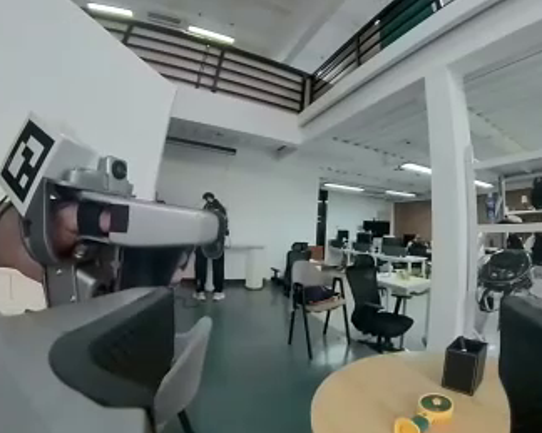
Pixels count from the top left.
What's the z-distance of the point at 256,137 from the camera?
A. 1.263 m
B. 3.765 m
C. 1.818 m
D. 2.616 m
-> B.
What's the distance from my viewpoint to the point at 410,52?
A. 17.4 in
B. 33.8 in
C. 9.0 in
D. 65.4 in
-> D.
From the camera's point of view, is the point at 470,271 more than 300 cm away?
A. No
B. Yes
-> A.
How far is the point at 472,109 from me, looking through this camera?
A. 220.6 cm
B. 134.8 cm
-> A.
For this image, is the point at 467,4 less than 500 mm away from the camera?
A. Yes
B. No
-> B.
